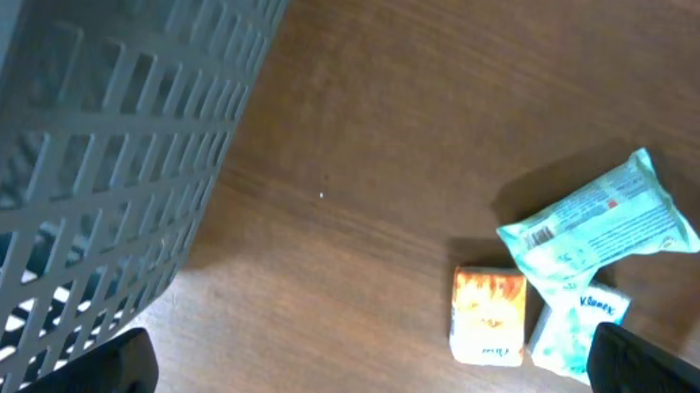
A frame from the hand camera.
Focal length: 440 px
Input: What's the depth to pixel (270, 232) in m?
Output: 0.388
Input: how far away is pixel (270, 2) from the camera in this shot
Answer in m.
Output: 0.315
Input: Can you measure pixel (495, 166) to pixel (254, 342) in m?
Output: 0.261
